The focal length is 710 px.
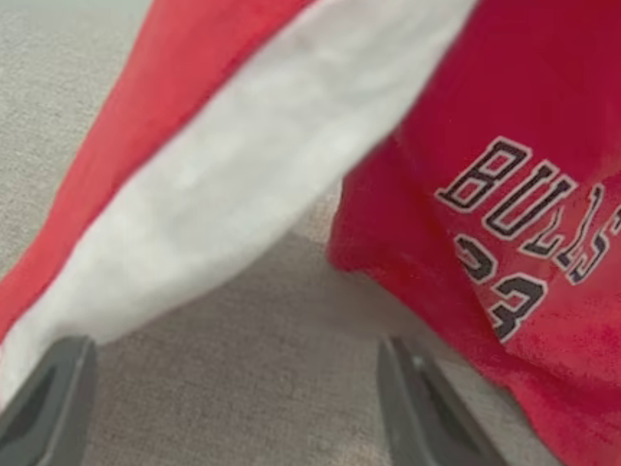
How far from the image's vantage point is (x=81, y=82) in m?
0.33

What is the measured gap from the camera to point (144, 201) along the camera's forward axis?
9.5cm

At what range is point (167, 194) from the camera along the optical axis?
0.09 m

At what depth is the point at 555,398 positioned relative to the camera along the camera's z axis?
0.22 metres

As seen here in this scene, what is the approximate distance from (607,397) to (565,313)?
0.087 ft

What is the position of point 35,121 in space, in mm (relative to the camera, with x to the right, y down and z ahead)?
(-117, -48, 294)

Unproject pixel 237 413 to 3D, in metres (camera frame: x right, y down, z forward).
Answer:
(-0.021, 0.051, 0.196)

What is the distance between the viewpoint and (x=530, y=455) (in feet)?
0.69

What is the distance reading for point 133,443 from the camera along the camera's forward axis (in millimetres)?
180

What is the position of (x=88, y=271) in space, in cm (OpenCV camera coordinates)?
(-3.2, 0.6, 10.0)

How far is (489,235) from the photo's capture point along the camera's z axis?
19.9 centimetres

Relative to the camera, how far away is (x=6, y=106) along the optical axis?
0.991 ft

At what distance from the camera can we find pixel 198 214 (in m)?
0.10

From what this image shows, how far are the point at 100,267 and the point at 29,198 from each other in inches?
6.69
